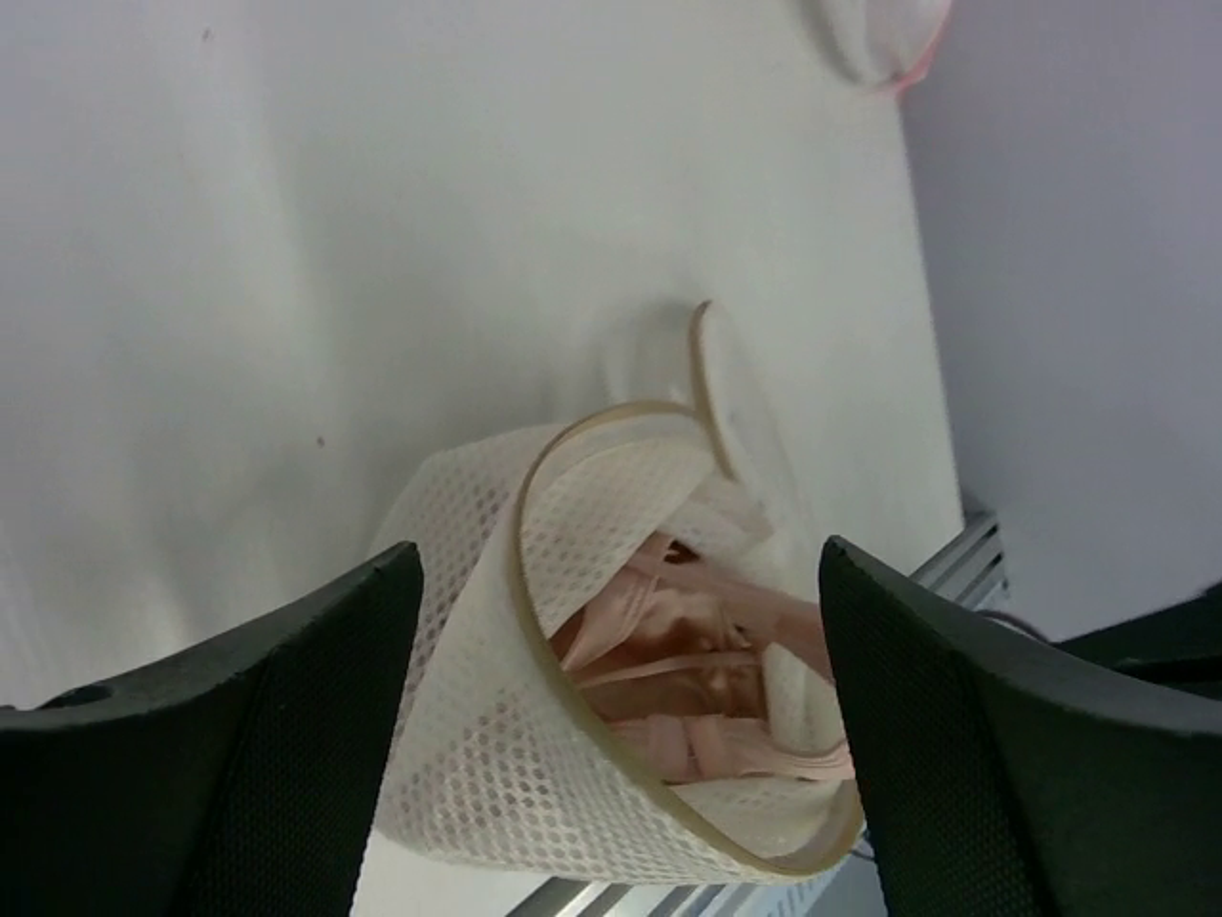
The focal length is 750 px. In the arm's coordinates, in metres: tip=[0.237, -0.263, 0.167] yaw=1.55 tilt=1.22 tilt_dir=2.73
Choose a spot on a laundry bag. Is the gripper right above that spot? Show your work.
Laundry bag: pixel (510, 774)
Where the gripper would land: (497, 561)
Error right in the image ~ 0.012 m
Error up in the image ~ -0.051 m
Image right, in the arm's axes = (cos(yaw), sin(yaw)) = (cos(1.55), sin(1.55)) = (0.021, 1.000)
Image up, in the arm's axes = (-sin(yaw), cos(yaw)) = (-1.000, 0.021)
Move = error right * image right + error up * image up = 0.012 * (0.021, 1.000) + (-0.051) * (-1.000, 0.021) = (0.051, 0.011) m
Goal = tip + move = (0.237, -0.263) + (0.051, 0.011) = (0.288, -0.252) m
Length of the move = sqrt(0.051**2 + 0.011**2) = 0.052 m
Lined up (within 0.02 m)? 0.052 >= 0.02, so no
